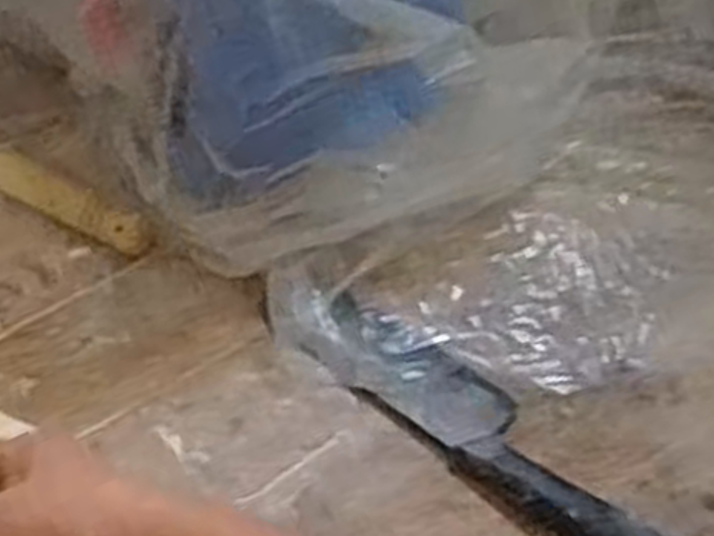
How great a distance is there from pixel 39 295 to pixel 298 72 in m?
0.195

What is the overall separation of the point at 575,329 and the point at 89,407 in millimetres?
273

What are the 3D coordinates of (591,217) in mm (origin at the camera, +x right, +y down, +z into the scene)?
(138, -29, 736)

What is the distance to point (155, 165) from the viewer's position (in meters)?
0.663

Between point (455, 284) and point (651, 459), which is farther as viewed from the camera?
point (455, 284)

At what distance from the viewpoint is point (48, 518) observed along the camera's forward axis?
0.476m

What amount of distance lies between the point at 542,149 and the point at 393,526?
27.1cm

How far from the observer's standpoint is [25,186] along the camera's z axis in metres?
0.697

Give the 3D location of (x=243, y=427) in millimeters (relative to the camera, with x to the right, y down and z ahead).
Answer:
(-60, 85, 627)

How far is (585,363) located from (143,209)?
10.29 inches

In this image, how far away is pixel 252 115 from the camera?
0.620 meters

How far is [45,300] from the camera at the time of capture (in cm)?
66.3

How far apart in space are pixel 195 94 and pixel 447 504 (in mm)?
245

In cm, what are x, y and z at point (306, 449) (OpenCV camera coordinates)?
(-2.7, 9.5, 61.9)

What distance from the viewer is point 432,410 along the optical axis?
0.632 meters

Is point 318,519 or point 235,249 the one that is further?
point 235,249

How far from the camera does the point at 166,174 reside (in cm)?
66.7

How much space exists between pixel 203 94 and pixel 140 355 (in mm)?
146

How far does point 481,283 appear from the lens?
2.297 feet

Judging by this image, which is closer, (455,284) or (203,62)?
(203,62)

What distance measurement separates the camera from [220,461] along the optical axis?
61.1 cm
